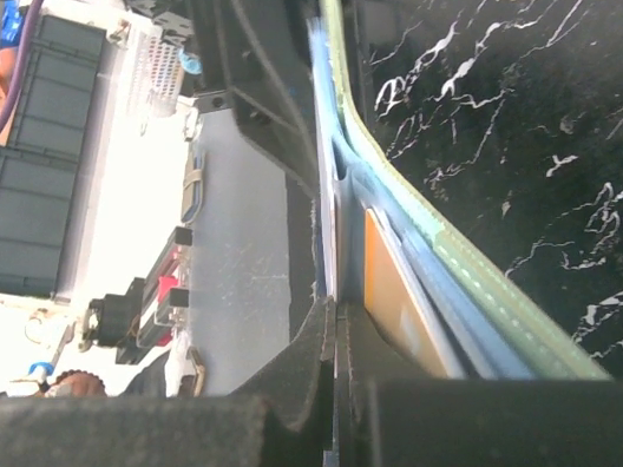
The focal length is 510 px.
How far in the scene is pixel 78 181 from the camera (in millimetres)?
2401

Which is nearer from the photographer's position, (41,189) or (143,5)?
(143,5)

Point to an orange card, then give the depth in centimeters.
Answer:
[391,296], 11.1 centimeters

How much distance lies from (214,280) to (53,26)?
2.50 m

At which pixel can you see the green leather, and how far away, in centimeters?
(487,296), 8.9 centimeters

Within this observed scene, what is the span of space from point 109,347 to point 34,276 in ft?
4.24

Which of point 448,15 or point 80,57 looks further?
point 80,57

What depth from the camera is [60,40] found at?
8.629ft

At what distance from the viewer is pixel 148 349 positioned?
3.426ft

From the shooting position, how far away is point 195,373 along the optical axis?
0.67 meters

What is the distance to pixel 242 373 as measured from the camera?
0.54 metres

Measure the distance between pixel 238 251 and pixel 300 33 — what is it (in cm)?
44.5

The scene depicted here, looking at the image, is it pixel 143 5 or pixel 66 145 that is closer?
pixel 143 5

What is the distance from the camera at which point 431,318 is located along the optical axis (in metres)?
0.10

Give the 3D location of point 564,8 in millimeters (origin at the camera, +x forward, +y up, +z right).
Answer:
(236, 107, 120)

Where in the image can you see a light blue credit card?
[322, 166]

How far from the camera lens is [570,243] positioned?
0.21 m

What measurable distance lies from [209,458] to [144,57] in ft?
3.52

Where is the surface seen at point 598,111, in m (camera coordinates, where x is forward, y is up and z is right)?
(0.209, 0.052, 0.122)

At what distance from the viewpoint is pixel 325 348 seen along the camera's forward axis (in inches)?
3.97
